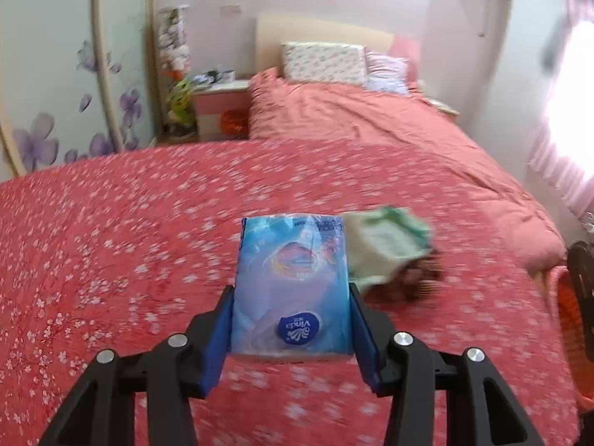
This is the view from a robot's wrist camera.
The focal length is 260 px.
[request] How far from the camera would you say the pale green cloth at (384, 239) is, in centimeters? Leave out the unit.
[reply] 20.5
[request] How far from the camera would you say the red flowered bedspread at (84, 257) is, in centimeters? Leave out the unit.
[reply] 20.8
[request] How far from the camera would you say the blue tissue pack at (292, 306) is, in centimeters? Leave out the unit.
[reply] 9.5
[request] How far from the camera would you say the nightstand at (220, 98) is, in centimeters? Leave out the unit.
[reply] 164.4
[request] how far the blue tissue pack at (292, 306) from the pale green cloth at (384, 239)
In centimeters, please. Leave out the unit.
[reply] 13.7
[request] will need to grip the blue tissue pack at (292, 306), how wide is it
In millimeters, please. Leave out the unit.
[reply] 46
